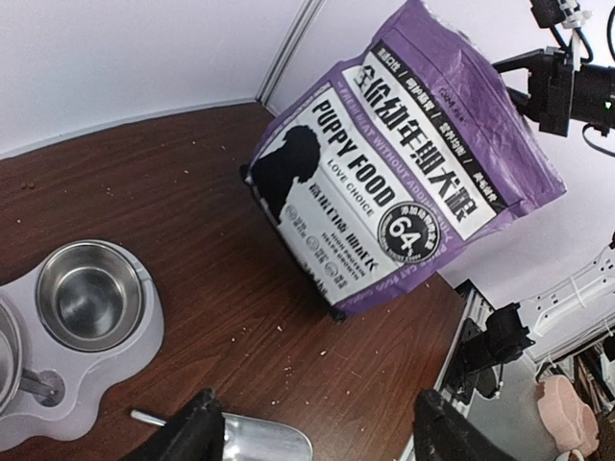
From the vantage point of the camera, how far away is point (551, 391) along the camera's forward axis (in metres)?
0.562

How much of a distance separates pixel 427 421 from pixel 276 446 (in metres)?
0.246

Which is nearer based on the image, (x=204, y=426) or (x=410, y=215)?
(x=204, y=426)

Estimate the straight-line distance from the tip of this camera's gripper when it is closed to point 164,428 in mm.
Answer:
48

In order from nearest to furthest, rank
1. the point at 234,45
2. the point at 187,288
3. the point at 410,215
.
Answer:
the point at 410,215 < the point at 187,288 < the point at 234,45

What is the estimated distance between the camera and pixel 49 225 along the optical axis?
32.3 cm

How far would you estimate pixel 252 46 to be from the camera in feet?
2.085

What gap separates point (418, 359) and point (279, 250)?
291 millimetres

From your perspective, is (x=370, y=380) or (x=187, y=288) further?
(x=370, y=380)

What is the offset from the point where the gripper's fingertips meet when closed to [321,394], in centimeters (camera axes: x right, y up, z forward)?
(0.6, -14.2, 28.7)

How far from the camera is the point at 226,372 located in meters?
0.342

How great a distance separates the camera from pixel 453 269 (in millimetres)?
738

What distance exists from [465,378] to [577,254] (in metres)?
0.379

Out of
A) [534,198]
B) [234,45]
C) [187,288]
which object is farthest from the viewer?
[234,45]

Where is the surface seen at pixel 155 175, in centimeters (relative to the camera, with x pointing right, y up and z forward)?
(-25.5, 10.4, 46.4)

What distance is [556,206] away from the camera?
0.547 metres

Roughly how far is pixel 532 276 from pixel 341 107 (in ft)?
1.993

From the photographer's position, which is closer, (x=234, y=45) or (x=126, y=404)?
(x=126, y=404)

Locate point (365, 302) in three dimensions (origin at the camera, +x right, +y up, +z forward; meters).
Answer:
(0.059, -0.073, 0.377)

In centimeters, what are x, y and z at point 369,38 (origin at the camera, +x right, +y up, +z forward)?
(11.8, 44.7, 61.5)

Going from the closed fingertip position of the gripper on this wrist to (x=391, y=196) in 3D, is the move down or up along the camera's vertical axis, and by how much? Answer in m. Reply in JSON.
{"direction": "up", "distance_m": 0.098}

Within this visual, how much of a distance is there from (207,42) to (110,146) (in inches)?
10.98

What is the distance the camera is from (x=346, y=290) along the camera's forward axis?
0.378 metres

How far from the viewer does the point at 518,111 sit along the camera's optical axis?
25.1cm

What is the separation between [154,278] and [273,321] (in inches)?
6.46

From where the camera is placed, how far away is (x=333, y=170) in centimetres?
34.5

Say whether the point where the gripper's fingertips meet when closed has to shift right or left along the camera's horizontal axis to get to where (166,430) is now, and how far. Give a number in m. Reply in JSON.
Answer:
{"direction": "left", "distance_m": 0.038}
